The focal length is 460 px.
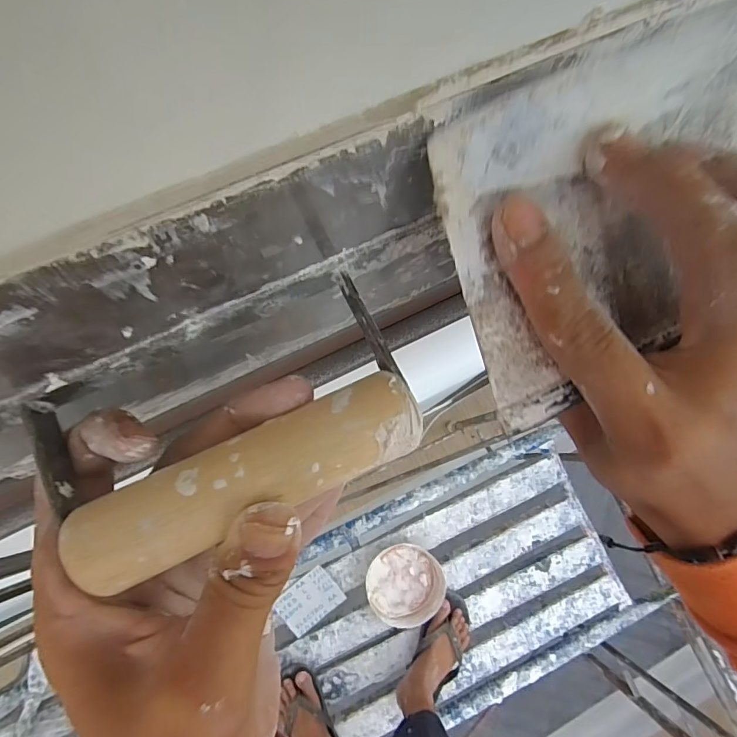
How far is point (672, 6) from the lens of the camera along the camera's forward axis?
116 millimetres

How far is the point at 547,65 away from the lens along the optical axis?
0.115m

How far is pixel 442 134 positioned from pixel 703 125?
84mm

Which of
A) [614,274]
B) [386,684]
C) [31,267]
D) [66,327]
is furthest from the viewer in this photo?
[386,684]

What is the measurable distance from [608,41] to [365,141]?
69mm

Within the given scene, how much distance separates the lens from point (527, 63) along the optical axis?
0.112 metres

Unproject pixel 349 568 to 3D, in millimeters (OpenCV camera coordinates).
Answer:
(-42, 462, 1040)

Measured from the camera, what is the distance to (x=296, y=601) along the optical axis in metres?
1.013

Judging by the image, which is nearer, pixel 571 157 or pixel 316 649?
pixel 571 157

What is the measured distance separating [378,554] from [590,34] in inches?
42.00

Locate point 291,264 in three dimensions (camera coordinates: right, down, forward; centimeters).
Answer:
(-2.4, -3.2, 14.5)

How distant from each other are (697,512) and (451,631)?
963 millimetres

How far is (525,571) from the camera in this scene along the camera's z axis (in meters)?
1.060

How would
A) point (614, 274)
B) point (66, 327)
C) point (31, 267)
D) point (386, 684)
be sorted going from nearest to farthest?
point (31, 267), point (66, 327), point (614, 274), point (386, 684)

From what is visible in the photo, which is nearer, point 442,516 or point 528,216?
point 528,216

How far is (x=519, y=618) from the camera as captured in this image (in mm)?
1040

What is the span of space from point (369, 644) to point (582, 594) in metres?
0.518

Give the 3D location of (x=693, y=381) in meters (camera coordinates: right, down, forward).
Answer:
(0.098, 0.004, 0.133)

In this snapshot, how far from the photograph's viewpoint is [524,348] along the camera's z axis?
150mm

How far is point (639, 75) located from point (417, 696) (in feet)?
3.498

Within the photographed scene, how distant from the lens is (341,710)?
99.1cm

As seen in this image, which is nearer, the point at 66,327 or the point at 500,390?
the point at 66,327

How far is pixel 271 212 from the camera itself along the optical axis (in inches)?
4.67
